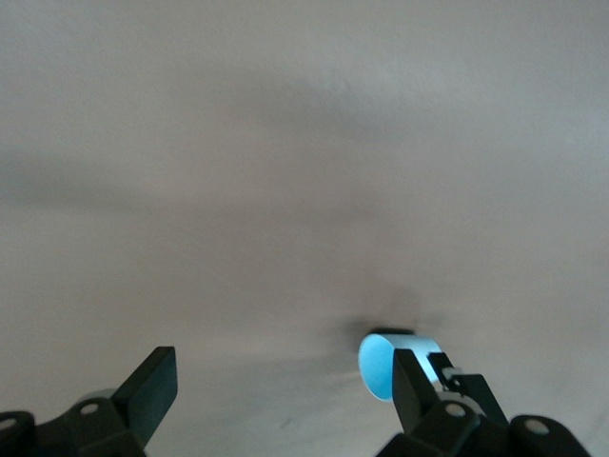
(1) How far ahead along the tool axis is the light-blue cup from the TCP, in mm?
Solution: 273mm
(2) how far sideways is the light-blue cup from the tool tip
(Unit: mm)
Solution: right 94mm
